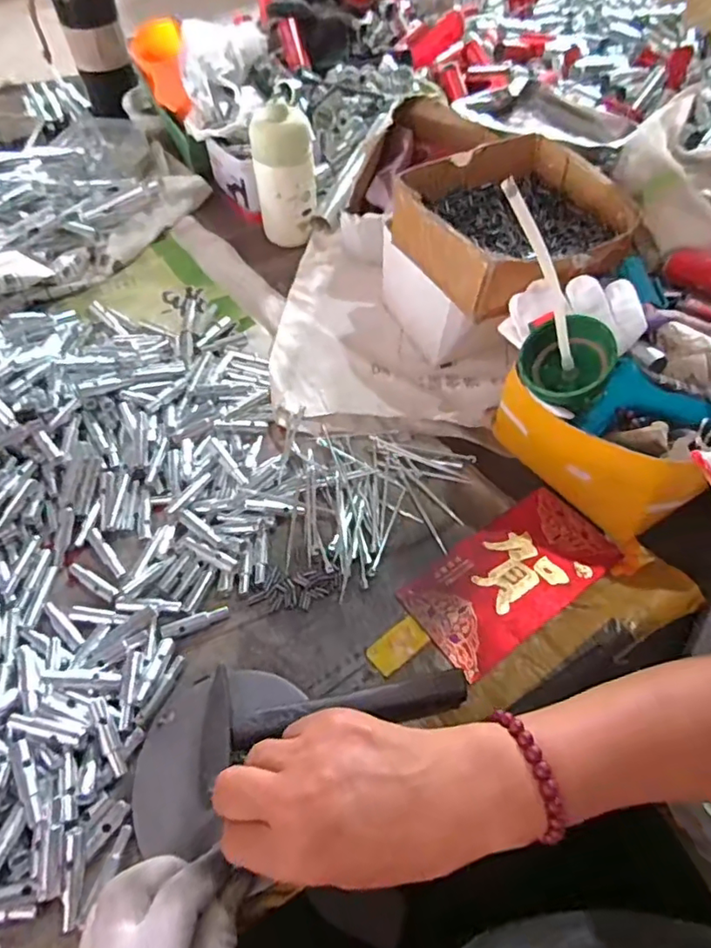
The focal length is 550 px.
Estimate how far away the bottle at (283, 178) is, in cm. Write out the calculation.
Endpoints: (275, 97), (296, 247)
Physical size ≈ 17.5 cm
Size in pixels = √((296 - 275)² + (247 - 97)²) = 151 px
Depth = focal length · physical size / size in pixels = 550 · 17.5 / 151 = 63.7 cm
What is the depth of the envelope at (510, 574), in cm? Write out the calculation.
Endpoints: (432, 641), (583, 517)
Physical size ≈ 15.5 cm
Size in pixels = √((583 - 432)² + (641 - 517)²) = 195 px
Depth = focal length · physical size / size in pixels = 550 · 15.5 / 195 = 43.7 cm
